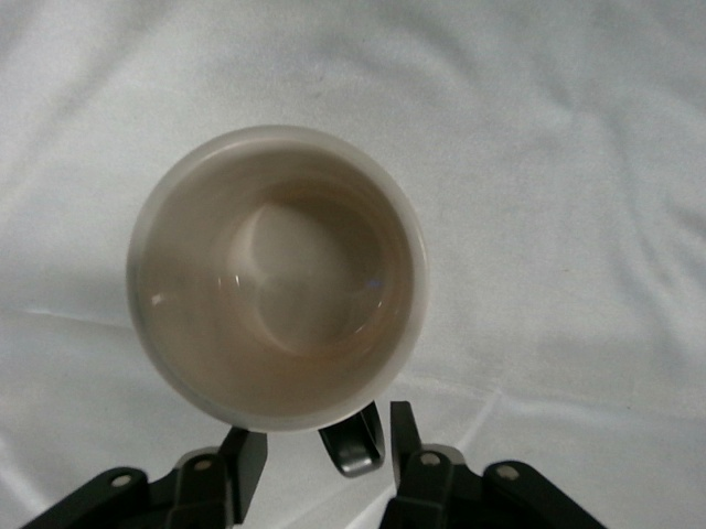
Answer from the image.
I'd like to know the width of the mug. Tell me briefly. The width across the mug works out to 11 centimetres.
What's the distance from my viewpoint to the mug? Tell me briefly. The camera is separated from the mug by 20 centimetres.
